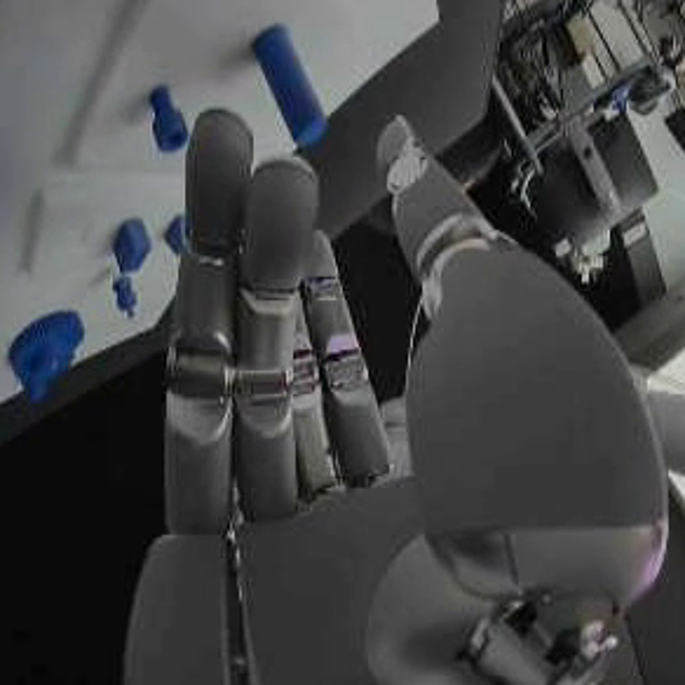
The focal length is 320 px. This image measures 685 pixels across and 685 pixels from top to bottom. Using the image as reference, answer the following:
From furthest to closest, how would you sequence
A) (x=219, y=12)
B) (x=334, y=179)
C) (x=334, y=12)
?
(x=334, y=179)
(x=334, y=12)
(x=219, y=12)

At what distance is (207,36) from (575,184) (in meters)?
1.283

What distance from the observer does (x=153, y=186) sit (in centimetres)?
15.6

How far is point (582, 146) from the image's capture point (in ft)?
2.741

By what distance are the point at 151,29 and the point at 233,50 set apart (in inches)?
1.63

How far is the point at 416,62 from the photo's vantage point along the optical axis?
0.689 feet

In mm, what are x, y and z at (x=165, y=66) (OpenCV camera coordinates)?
(-74, -83, 96)

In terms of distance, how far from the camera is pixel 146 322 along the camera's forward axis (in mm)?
330

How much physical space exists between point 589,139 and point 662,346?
235.5 centimetres

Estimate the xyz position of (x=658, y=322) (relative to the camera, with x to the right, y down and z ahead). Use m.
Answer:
(3.133, -0.069, 2.117)

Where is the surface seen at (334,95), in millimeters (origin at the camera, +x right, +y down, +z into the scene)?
(-10, -137, 192)

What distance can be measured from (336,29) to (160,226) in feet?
0.494

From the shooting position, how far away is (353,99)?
0.217m

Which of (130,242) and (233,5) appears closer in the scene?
(233,5)

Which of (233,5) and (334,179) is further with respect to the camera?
(334,179)

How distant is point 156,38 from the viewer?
0.082 m

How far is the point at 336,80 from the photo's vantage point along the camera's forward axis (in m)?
0.179

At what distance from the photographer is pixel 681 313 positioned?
1.885 m

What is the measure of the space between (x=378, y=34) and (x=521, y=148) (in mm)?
1072

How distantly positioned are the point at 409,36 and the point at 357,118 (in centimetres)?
8.7

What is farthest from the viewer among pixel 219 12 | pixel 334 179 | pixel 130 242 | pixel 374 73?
pixel 334 179

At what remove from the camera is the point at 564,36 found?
72.9 cm

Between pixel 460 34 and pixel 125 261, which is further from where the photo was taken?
pixel 460 34
